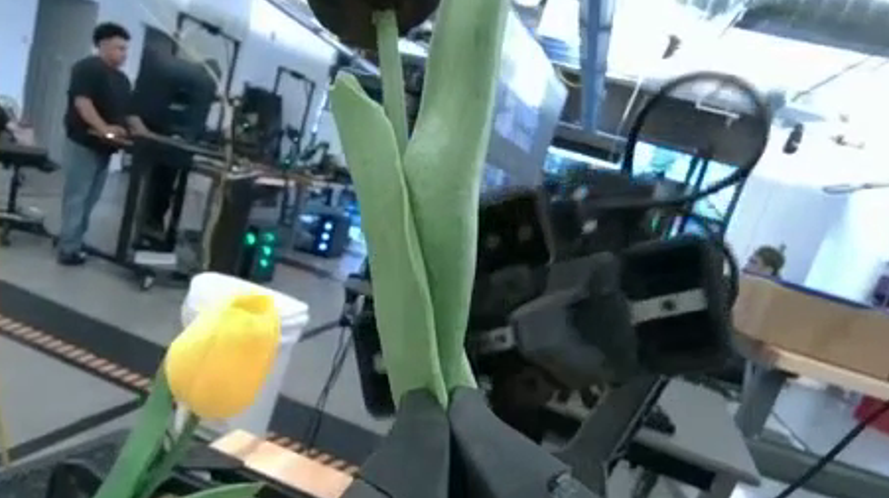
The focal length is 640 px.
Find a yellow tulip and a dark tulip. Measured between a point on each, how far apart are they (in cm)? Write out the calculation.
Yellow tulip: pixel (221, 357), depth ≈ 20.6 cm
Dark tulip: pixel (340, 4), depth ≈ 14.6 cm
Gap in the image plane ≈ 9.4 cm
Depth gap = 20.6 - 14.6 = 6.0 cm
Straight-line distance = sqrt(gap in the image plane^2 + depth gap^2) = sqrt(9.4^2 + 6.0^2) = 11.2 cm
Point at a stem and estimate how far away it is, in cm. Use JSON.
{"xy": [387, 22], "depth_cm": 14.4}
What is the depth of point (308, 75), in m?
5.297
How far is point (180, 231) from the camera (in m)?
4.611
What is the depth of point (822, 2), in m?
3.660
